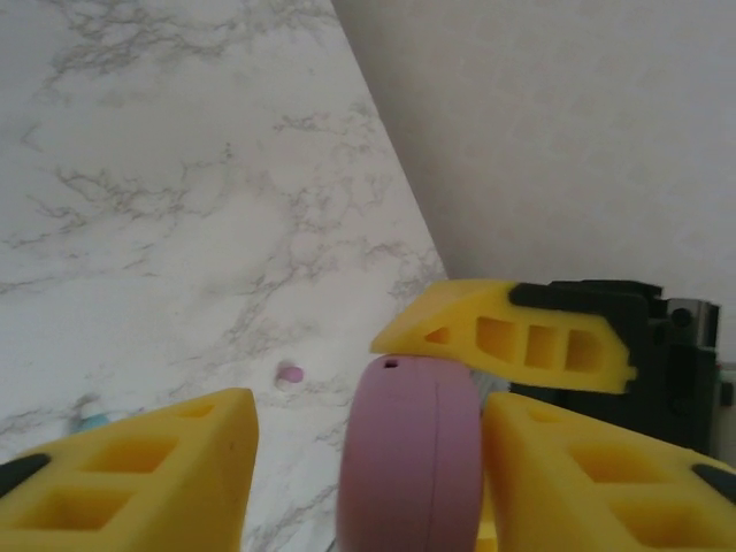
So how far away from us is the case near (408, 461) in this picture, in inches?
3.1

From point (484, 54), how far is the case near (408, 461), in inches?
23.9

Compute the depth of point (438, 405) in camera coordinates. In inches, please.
3.4

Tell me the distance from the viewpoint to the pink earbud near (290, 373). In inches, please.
15.5

